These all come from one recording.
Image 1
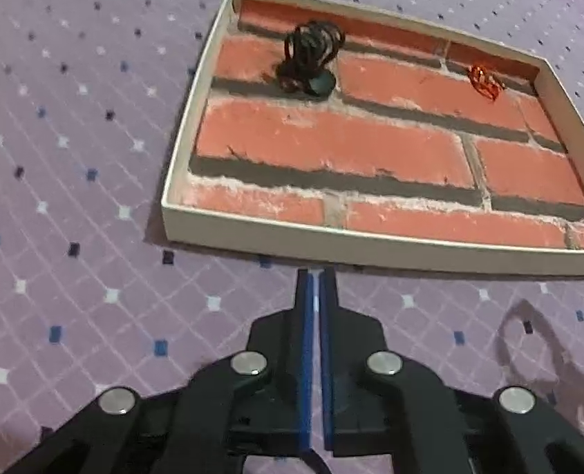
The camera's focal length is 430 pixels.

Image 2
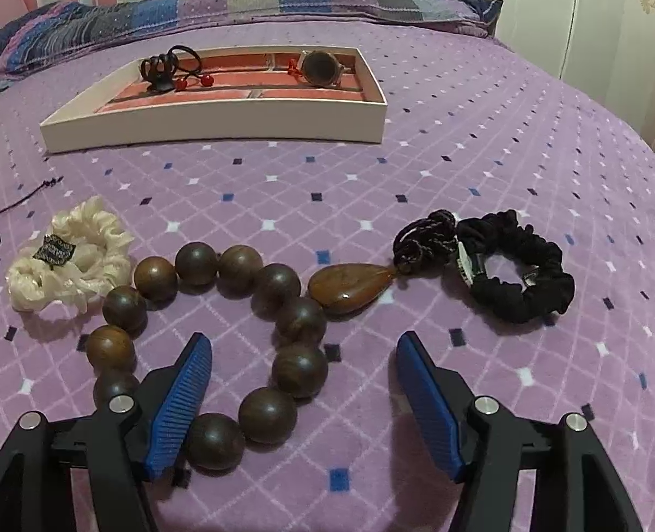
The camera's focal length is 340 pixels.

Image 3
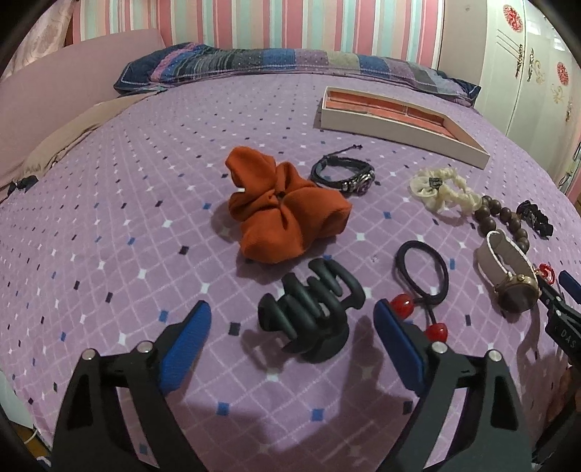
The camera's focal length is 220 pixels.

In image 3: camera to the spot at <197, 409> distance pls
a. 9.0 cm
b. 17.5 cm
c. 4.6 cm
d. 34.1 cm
a
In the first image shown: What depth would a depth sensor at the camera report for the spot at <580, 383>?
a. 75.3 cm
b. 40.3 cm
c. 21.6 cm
c
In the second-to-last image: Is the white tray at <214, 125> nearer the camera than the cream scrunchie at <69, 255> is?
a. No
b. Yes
a
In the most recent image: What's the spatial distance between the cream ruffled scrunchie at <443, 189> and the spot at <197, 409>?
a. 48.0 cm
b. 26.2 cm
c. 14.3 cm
b
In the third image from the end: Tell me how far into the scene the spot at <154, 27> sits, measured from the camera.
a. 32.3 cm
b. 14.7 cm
a
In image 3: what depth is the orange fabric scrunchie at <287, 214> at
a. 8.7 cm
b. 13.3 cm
b
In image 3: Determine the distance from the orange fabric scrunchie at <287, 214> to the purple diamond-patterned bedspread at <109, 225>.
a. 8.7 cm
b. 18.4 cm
b
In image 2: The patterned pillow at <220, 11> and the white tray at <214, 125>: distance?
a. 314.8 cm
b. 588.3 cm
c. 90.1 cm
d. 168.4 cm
c
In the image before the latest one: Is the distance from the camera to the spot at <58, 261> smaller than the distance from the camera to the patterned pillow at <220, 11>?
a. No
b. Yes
b
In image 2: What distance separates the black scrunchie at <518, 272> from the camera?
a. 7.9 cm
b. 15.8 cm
b
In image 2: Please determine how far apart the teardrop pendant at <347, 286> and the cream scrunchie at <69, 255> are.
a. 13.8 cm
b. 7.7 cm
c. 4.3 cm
a
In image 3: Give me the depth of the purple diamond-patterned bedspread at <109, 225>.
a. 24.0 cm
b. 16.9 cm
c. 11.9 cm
b
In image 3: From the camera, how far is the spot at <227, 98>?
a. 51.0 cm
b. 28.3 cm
a
